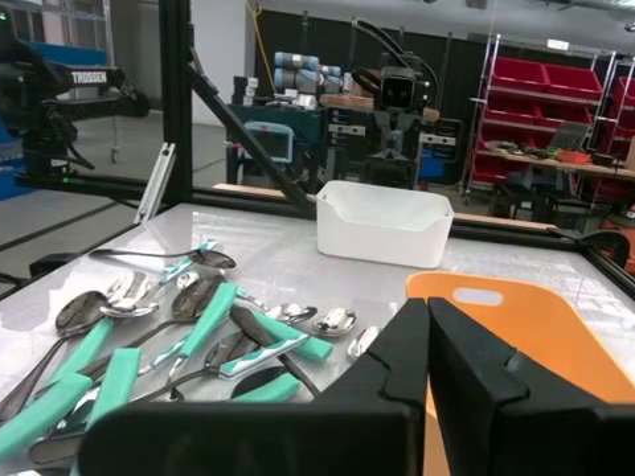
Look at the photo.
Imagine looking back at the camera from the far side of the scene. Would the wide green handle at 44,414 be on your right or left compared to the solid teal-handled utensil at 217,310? right
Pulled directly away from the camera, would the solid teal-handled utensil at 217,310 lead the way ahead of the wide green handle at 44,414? yes
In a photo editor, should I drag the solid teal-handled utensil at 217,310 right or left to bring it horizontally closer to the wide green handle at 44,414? left
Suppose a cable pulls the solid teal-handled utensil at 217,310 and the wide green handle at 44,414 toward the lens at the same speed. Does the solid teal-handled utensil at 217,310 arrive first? no
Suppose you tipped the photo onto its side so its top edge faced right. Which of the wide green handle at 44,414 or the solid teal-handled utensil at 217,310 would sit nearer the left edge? the wide green handle
